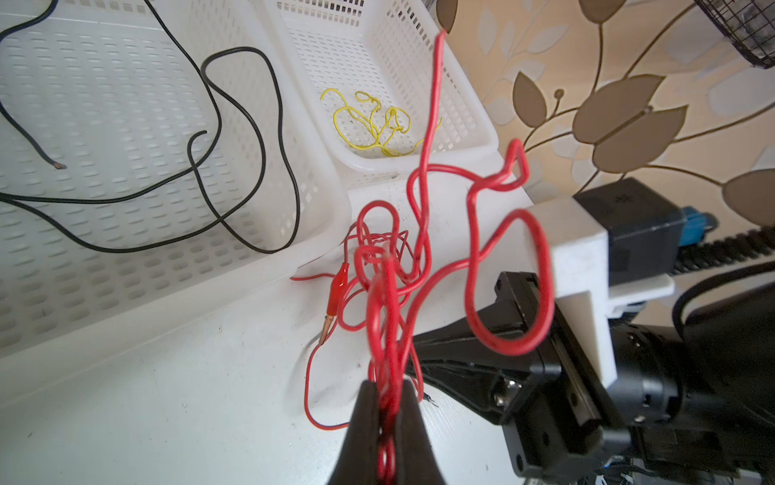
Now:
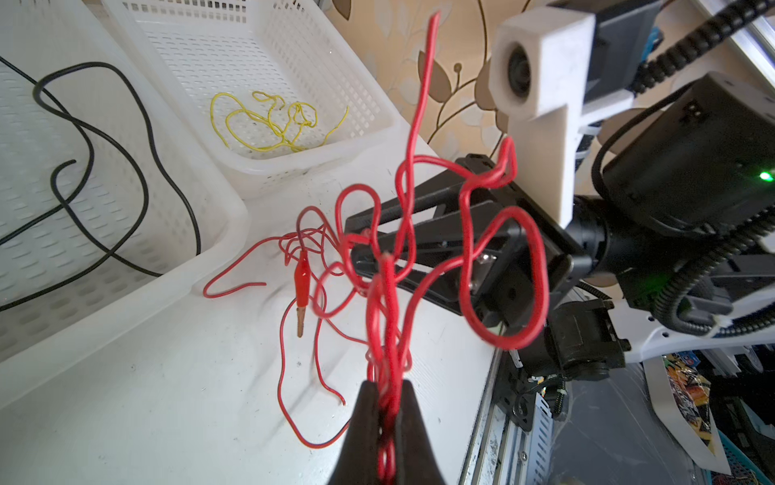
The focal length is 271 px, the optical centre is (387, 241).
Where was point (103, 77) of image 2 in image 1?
[253, 61]
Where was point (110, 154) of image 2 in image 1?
[234, 131]
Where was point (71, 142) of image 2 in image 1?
[205, 114]
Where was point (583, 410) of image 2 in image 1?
out of view
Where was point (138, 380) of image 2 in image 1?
[222, 342]
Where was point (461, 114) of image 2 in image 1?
[552, 143]
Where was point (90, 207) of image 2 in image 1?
[210, 174]
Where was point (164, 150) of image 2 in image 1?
[287, 134]
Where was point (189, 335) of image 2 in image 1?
[269, 311]
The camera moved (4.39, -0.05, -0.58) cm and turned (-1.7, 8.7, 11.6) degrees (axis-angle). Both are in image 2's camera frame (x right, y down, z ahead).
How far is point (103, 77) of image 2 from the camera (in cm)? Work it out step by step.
In image 1: (253, 61)
Lens distortion: small, but non-square pixels can throw off triangulation
Depth by eye ~ 21.8 cm
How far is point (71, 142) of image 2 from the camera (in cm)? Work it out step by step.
In image 1: (205, 114)
Lens distortion: small, but non-square pixels can throw off triangulation
Depth by eye ~ 25.7 cm
